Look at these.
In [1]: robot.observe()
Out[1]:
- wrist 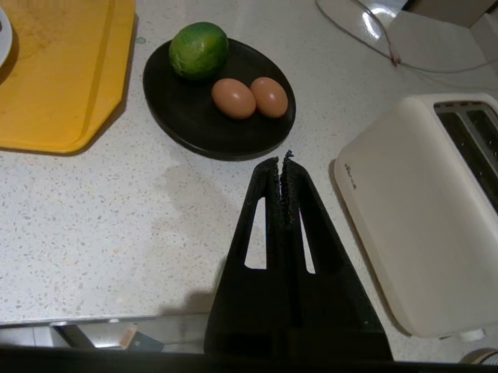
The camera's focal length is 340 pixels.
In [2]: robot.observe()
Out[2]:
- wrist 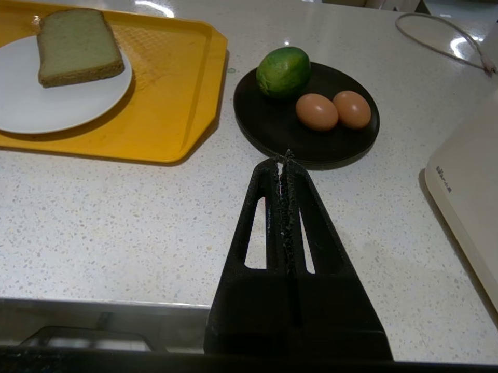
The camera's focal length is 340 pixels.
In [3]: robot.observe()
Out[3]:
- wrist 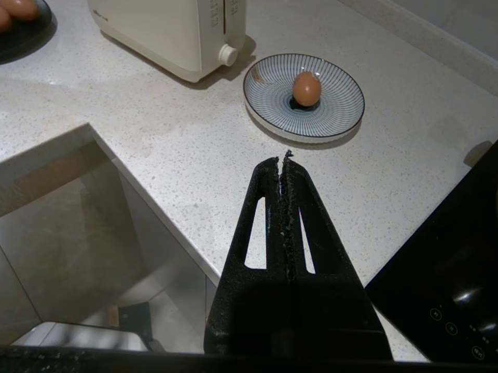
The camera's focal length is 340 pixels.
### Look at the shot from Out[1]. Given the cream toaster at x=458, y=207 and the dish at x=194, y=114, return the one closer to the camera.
The cream toaster.

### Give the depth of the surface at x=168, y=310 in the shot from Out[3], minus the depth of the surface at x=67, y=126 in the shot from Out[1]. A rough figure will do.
30 in.

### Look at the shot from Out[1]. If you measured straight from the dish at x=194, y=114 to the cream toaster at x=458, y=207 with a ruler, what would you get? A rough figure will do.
12 in.

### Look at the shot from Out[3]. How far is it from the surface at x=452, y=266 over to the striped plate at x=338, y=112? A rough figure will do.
10 in.

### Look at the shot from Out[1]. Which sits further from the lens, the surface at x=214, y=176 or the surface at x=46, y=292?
The surface at x=214, y=176.

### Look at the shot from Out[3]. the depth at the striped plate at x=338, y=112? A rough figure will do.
20 in.

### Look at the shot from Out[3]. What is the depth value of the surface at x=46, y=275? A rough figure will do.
45 in.

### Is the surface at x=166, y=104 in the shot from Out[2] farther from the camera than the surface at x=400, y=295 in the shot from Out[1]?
Yes.

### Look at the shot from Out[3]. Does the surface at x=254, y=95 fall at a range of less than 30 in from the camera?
Yes.

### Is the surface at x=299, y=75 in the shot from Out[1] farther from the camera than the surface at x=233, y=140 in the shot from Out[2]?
Yes.

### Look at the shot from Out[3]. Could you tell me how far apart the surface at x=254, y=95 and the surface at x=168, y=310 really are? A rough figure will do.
35 in.

